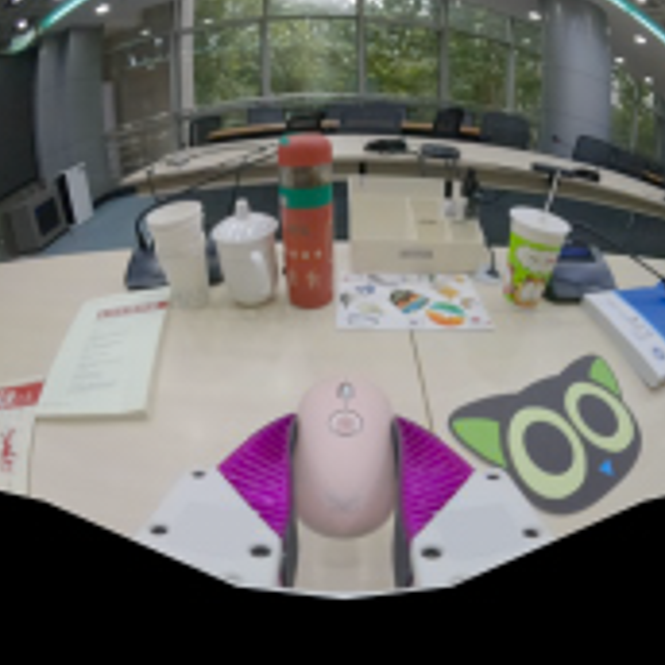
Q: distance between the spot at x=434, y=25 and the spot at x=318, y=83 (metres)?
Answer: 2.077 m
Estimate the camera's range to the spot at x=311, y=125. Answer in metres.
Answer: 2.346 m
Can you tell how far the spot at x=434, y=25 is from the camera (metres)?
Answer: 3.223 m
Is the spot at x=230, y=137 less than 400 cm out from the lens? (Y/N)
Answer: Y
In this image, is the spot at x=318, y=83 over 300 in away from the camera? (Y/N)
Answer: N
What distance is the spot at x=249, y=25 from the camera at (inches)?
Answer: 125.3 in
